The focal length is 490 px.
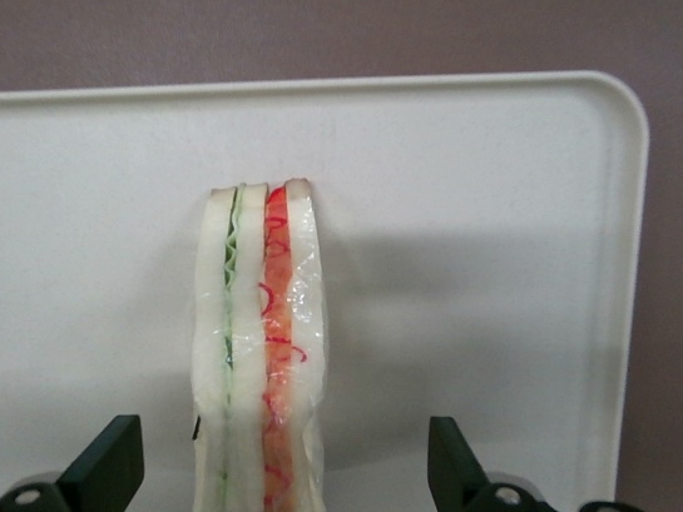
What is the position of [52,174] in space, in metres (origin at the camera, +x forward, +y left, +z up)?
(0.217, 0.132, 0.037)

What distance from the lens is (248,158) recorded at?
0.225 metres

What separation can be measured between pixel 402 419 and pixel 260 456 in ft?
0.394

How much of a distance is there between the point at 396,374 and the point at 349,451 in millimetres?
49

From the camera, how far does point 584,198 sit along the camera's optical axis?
0.801ft

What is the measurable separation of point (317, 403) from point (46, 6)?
7.92 inches

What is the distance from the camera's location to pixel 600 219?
0.247 meters

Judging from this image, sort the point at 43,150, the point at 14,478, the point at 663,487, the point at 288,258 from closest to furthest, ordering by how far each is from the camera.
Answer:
the point at 288,258 → the point at 43,150 → the point at 14,478 → the point at 663,487

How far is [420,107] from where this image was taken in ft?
0.750

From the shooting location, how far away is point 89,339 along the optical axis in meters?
0.232

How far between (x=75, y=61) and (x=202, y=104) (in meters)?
0.057

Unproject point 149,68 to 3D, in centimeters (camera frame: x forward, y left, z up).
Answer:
(21.4, 8.5, 8.3)

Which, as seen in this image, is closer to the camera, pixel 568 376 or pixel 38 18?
pixel 38 18

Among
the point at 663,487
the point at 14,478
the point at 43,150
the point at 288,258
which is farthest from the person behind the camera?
the point at 663,487

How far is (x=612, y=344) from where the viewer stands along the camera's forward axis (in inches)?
10.18

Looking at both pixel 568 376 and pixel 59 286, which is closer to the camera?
pixel 59 286

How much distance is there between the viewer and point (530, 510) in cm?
10.0

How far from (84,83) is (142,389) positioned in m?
0.147

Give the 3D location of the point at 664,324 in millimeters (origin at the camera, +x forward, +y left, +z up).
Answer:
(262, -172, -37)

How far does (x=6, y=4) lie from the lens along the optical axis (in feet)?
0.670

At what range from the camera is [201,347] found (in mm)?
174

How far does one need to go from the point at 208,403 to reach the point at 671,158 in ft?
0.803

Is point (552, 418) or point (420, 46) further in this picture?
point (552, 418)
